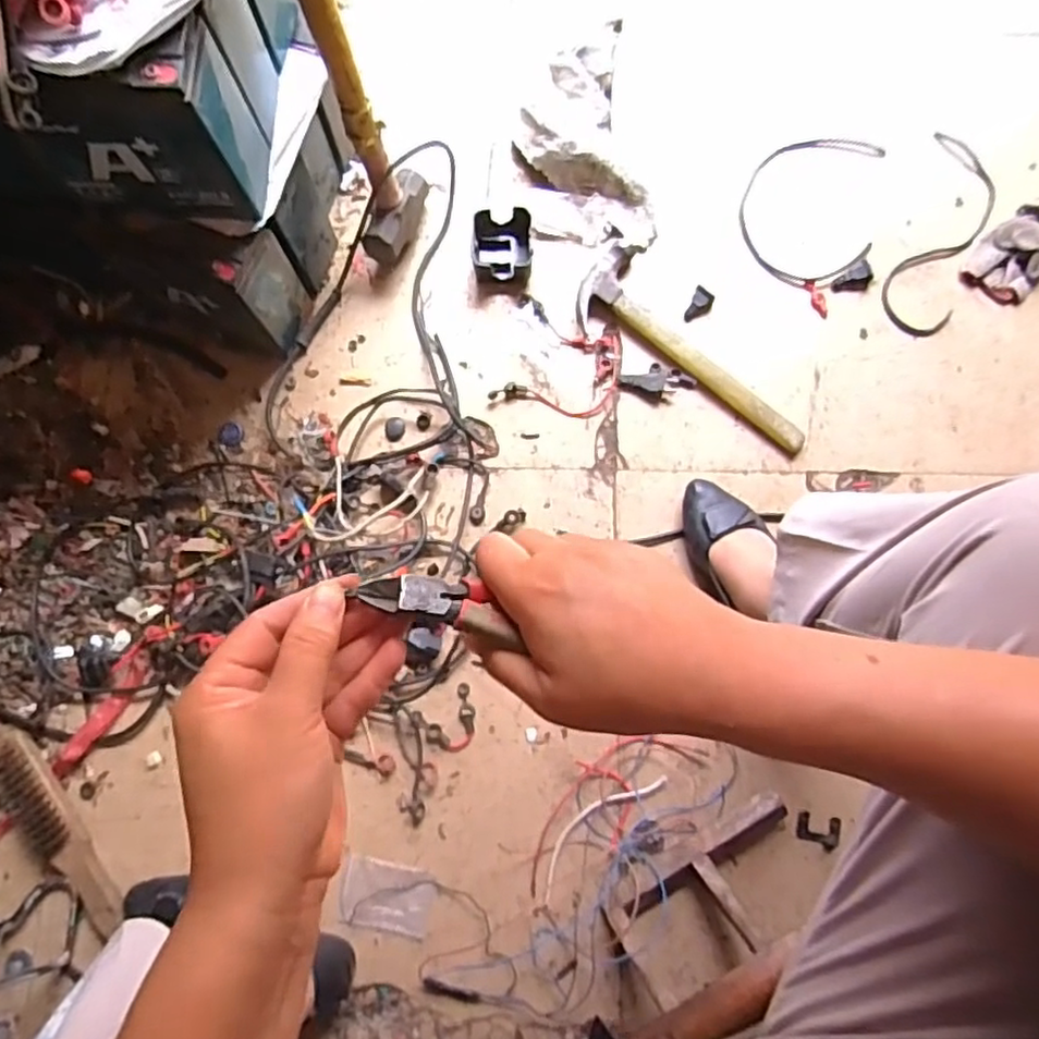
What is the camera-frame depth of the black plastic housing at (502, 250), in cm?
84.5
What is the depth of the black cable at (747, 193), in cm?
89.8
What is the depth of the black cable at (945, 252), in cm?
89.2
